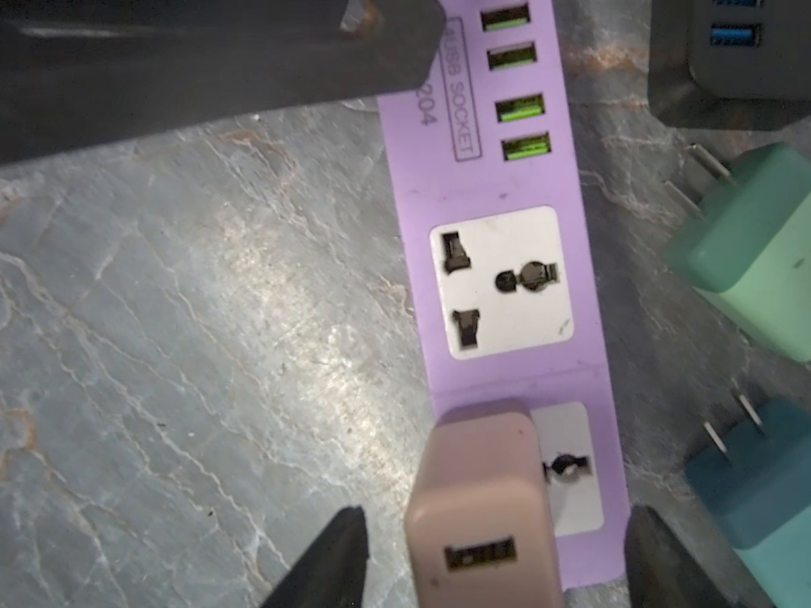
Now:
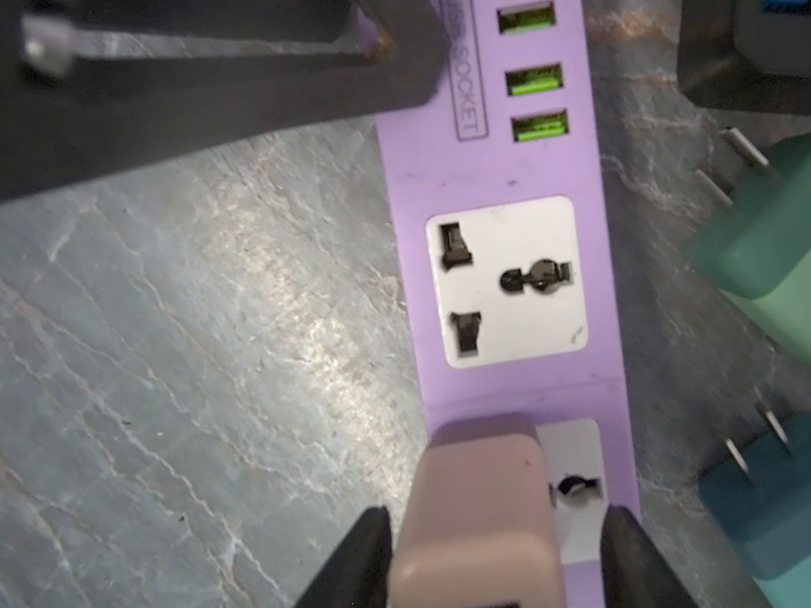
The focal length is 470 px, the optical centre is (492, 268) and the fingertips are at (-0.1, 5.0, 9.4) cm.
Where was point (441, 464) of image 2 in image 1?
[446, 438]
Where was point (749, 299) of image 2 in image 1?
[716, 292]
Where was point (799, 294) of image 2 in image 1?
[759, 286]
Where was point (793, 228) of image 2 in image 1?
[750, 228]
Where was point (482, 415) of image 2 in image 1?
[482, 401]
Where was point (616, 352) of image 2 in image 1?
[599, 342]
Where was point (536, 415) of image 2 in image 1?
[530, 399]
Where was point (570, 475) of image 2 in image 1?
[562, 454]
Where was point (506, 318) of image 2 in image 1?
[501, 314]
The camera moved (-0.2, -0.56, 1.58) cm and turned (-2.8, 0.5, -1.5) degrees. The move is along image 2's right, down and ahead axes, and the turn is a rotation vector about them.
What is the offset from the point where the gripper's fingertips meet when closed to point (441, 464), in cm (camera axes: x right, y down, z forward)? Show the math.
In image 1: (446, 438)
Lens distortion: small
With the camera's turn undone = (446, 438) rotated by (2.8, -0.5, 1.5) degrees = (439, 411)
Parallax in y = 411 − 464 = -53 px
Pixels from centre = 411 − 268 = 143 px
Depth = (focal length × move down − pixels from centre × move ahead) / parallax = (470 × (-0.56) − 143 × 1.58) / (-53) = (-263.2 − 225.94) / (-53) = -489.14 / (-53) = 9.2 cm
Right of the camera ≈ -1.0 cm
Down from the camera ≈ 3.6 cm
From the fingertips = (right, down, depth) − fingertips = (-1.0, 3.6, 9.2) − (-0.1, 5.0, 9.4) = (-0.9, -1.4, -0.2) cm
If I closed now, would that point be between the fingertips? maybe
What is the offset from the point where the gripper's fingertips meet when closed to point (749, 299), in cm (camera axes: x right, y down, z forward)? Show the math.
In image 1: (716, 292)
Lens distortion: small
With the camera's turn undone = (716, 292) rotated by (2.8, -0.5, 1.5) degrees = (710, 275)
Parallax in x = 710 − 749 = -39 px
Pixels from centre = 710 − 492 = 218 px
Depth = (focal length × move right − pixels from centre × move ahead) / parallax = (470 × (-0.2) − 218 × 1.58) / (-39) = (-94 − 344.44) / (-39) = -438.44 / (-39) = 11.2 cm
Right of the camera = (x − centre x) × depth / focal length = (749 − 492) × 11.2 / 470 = 6.1 cm
Down from the camera = (y − centre y) × depth / focal length = (299 − 268) × 11.2 / 470 = 0.7 cm
From the fingertips = (right, down, depth) − fingertips = (6.1, 0.7, 11.2) − (-0.1, 5.0, 9.4) = (6.2, -4.3, 1.8) cm
If I closed now, would that point be between the fingertips? no
